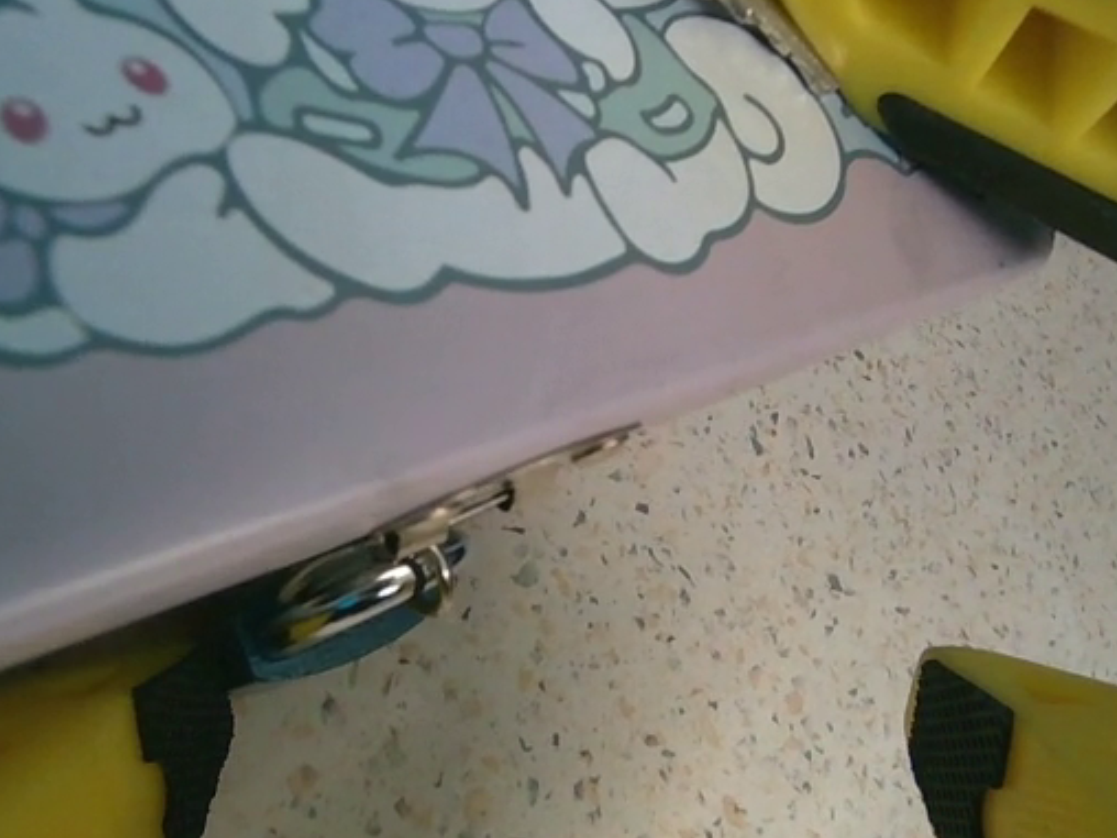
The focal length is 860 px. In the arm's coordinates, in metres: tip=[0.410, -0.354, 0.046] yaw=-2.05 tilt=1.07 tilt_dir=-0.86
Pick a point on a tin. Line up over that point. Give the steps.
Tin: pixel (574, 377)
Going straight down, the gripper lands at: (432, 712)
Offset right in the picture ≈ -0.023 m (as if seen from straight overhead; perspective puts the point's pixel right of the landing spot)
Offset up in the picture ≈ 0.015 m
Picture right, in the arm's axes = (cos(yaw), sin(yaw)) = (cos(-2.05), sin(-2.05)) = (-0.461, -0.887)
Picture up, in the arm's axes = (-sin(yaw), cos(yaw)) = (0.887, -0.461)
Move = offset right · picture right + offset up · picture up = -0.023 · (-0.461, -0.887) + 0.015 · (0.887, -0.461) = (0.024, 0.013) m
Target = tip + move = (0.410, -0.354) + (0.024, 0.013) = (0.434, -0.341) m
Length of the move = √(0.024² + 0.013²) = 0.027 m
Lined up to begin with (within 0.02 m)? 0.027 ≥ 0.02, so no
